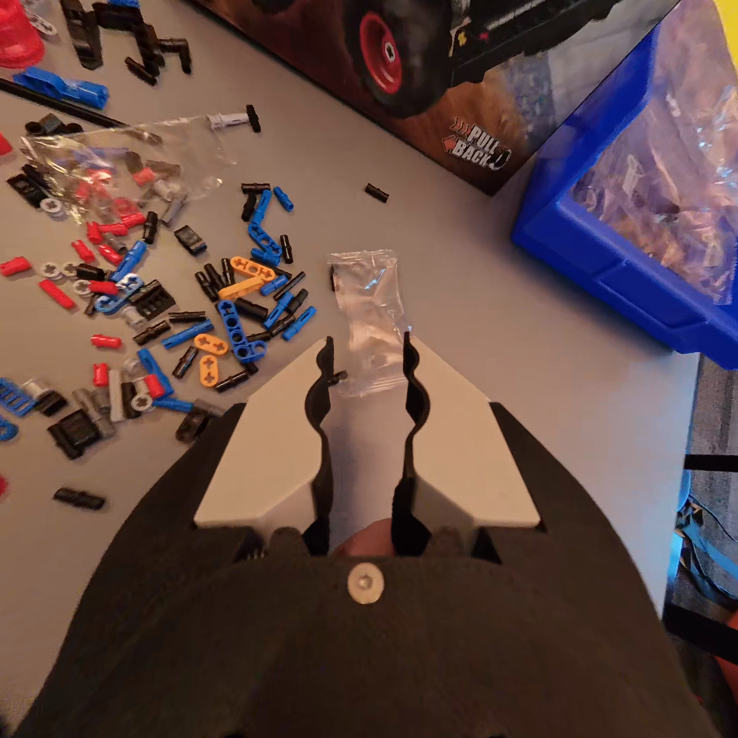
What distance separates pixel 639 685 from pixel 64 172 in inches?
9.86

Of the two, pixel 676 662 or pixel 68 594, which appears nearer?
pixel 676 662

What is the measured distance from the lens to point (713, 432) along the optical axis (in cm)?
133.8

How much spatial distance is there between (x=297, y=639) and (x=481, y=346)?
193 millimetres

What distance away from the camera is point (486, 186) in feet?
0.777

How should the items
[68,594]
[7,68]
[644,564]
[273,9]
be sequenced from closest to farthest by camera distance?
1. [68,594]
2. [7,68]
3. [273,9]
4. [644,564]

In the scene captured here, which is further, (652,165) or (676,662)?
(652,165)

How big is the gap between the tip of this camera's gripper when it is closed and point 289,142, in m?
0.148

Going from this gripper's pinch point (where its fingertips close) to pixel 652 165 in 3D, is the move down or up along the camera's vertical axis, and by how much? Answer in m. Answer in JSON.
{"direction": "up", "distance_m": 0.109}

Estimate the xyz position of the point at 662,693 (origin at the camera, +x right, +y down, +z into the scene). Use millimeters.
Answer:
(40, 44, 42)

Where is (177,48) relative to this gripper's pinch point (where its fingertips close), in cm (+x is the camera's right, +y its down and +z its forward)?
(-11.5, -17.7, 3.3)

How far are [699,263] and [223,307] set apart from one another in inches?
12.66

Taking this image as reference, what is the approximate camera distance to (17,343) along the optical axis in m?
0.133

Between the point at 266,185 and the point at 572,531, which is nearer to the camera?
the point at 572,531

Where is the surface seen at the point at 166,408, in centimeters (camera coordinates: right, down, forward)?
(-9.5, 1.9, 14.5)

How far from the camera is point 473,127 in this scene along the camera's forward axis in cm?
20.3

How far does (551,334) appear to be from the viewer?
230mm

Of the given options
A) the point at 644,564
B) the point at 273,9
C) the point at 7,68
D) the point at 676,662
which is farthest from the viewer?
the point at 644,564

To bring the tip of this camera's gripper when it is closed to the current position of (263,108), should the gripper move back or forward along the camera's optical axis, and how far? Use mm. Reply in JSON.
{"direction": "forward", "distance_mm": 46}

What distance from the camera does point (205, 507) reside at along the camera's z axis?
0.210 feet

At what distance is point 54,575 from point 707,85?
1.349ft

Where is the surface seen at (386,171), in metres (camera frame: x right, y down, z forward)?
(0.012, -0.139, 0.218)

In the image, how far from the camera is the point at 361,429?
6.72 inches

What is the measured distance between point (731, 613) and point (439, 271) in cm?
189.5

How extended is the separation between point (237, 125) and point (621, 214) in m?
0.274

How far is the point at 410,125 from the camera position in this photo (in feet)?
0.704

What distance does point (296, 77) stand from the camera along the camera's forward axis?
0.212m
